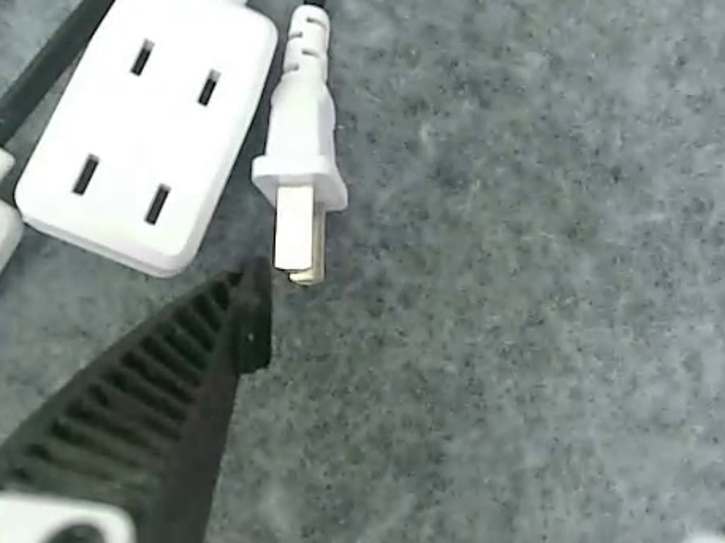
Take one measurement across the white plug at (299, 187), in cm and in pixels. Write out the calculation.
Real size ≈ 4.5 cm
Edge pixels: (285, 50), (310, 284)
Size in the image = √((310 - 285)² + (284 - 50)²) = 235 px
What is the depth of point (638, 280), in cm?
15.5
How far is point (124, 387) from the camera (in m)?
0.096
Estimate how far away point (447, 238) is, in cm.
14.7
